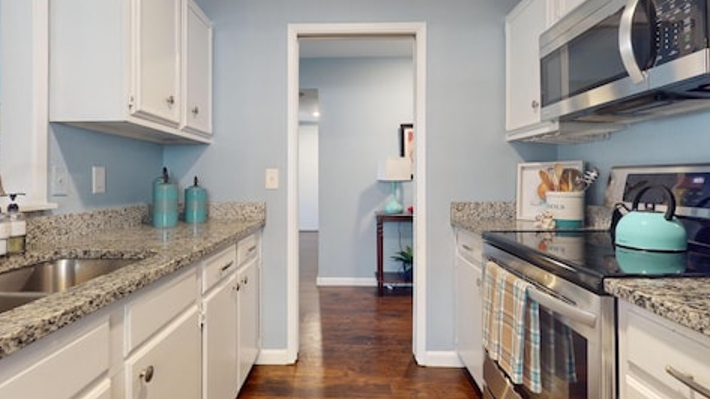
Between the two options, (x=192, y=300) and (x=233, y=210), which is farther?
(x=233, y=210)

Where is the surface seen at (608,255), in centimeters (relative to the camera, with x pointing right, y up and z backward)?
(78, -17, -126)

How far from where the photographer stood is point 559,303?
1.16 m

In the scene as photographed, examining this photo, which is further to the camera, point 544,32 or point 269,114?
point 269,114

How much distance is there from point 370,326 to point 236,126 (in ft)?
5.68

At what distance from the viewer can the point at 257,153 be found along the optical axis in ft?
7.72

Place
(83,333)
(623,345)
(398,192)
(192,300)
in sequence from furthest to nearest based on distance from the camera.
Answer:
(398,192)
(192,300)
(623,345)
(83,333)

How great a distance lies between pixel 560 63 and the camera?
1620 millimetres

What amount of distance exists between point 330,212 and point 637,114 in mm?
2960

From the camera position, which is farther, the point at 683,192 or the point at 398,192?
the point at 398,192

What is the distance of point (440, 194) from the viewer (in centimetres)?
240

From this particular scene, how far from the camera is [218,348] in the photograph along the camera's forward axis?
1603 millimetres

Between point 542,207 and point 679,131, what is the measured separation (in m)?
0.76

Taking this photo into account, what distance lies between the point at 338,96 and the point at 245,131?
1969 millimetres

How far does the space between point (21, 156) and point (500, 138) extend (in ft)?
7.68

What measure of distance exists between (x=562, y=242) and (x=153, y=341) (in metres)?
1.44

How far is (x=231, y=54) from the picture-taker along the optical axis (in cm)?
231

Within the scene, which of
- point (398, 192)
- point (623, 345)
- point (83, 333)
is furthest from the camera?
point (398, 192)

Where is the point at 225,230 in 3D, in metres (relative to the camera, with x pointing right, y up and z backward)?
(-0.62, -0.14, -1.86)

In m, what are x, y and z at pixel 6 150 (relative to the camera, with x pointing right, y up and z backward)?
(-1.30, 0.18, -1.39)

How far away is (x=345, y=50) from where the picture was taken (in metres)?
3.87

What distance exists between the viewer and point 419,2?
2.35m

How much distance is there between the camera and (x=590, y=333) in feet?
3.43
